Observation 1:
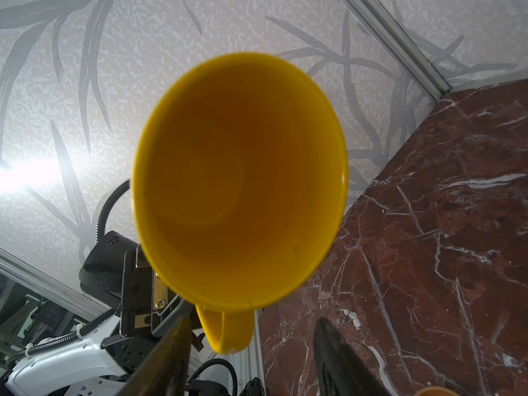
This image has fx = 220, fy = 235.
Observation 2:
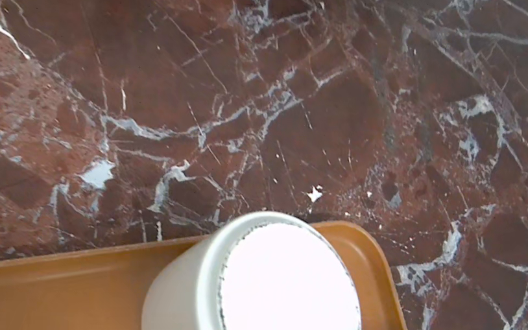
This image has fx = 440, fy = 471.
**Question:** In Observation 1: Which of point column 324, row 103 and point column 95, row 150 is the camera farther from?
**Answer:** point column 95, row 150

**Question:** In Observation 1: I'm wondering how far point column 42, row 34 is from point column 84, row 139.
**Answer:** roughly 0.217 metres

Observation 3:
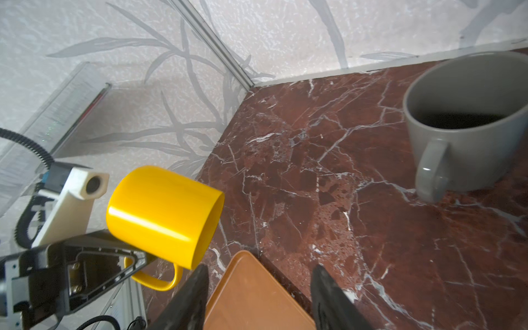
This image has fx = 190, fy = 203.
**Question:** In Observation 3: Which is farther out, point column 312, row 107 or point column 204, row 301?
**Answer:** point column 312, row 107

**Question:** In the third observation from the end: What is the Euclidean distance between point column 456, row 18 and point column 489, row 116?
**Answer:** roughly 0.183 metres

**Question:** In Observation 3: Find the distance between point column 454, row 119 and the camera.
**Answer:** roughly 0.214 metres

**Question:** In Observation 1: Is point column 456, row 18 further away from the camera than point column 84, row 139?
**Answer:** nope

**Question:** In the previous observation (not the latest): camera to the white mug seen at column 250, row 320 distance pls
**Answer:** roughly 0.172 metres

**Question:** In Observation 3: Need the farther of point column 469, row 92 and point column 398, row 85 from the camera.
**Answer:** point column 398, row 85

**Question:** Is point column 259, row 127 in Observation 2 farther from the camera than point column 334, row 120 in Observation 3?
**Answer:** nope

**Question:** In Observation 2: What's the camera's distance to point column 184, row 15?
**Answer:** roughly 0.329 metres

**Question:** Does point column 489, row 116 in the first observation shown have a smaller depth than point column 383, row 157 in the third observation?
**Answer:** nope

